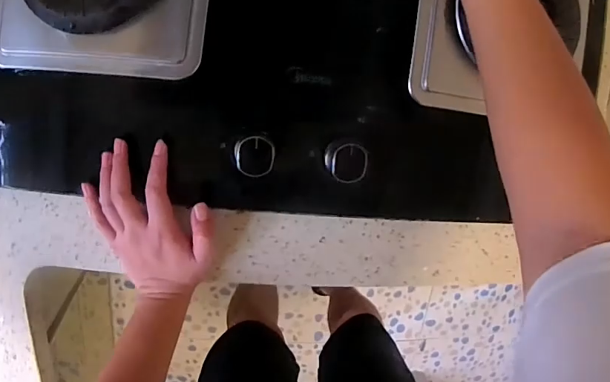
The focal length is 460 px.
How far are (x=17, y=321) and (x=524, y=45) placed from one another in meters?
0.620

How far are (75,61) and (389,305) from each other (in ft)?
4.293

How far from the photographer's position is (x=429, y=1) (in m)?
0.433

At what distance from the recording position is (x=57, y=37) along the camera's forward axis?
384 millimetres

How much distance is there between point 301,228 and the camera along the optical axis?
502 mm

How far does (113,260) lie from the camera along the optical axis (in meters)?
0.482

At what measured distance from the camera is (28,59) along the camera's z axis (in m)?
0.388

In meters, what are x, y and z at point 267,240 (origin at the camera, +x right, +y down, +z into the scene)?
(-0.040, 0.054, 0.497)

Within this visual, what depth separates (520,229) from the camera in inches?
11.25

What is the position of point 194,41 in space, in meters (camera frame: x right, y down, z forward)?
(-0.106, -0.142, 0.416)

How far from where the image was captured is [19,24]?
37.5 centimetres

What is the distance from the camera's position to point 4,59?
1.253 ft

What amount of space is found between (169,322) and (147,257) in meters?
0.069

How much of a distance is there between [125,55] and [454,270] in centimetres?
44.9

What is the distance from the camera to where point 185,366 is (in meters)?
1.440

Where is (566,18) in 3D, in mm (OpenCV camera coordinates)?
(293, -187, 425)
